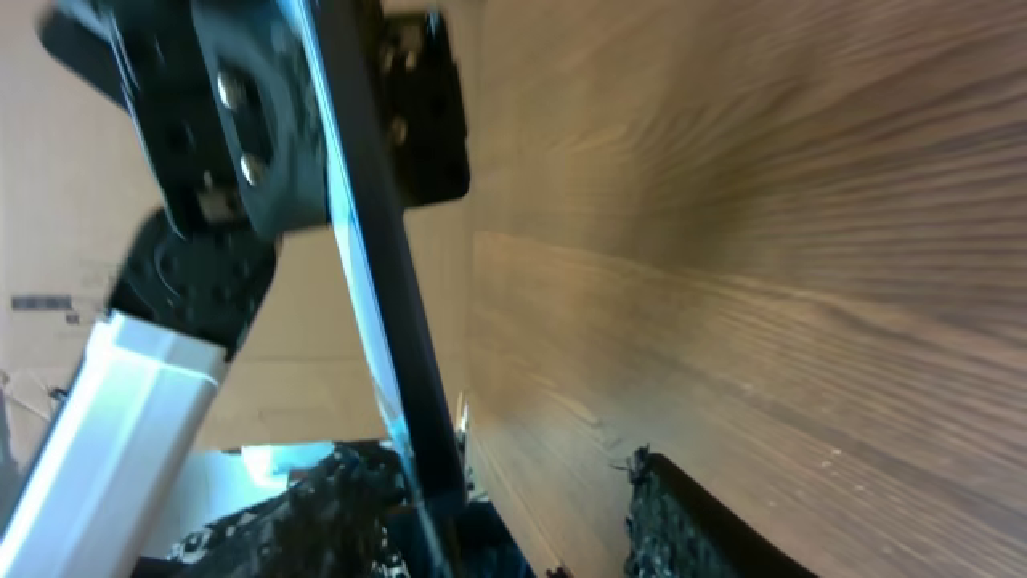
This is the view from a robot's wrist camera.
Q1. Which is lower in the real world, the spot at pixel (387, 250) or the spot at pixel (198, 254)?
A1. The spot at pixel (387, 250)

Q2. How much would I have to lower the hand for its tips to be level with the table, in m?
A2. 0.235m

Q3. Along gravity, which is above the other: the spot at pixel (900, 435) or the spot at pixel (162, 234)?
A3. The spot at pixel (162, 234)

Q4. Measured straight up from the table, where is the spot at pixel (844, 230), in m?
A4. 0.000m

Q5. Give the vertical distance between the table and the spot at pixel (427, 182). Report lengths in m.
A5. 0.232m

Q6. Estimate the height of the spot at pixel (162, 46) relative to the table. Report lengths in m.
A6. 0.307m

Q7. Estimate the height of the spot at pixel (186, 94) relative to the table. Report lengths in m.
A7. 0.304m

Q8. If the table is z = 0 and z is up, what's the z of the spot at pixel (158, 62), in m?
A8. 0.309m

